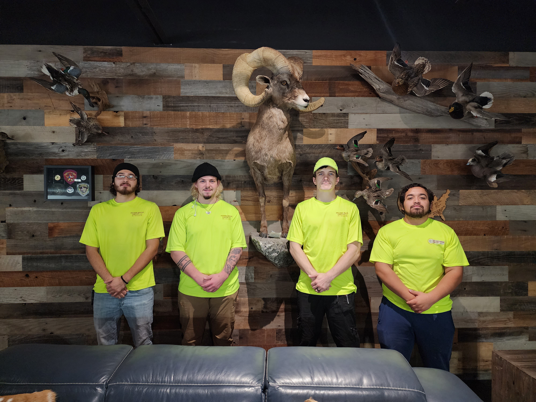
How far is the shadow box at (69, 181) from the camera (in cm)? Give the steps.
Edges: (43, 183), (94, 183)
True span ≈ 40.2 cm
Apparent span = 94 - 43 = 51 px
Focal length ≈ 360 px
Distance = focal length × true span / apparent span = 360 × 40.2 / 51 = 283.8 cm
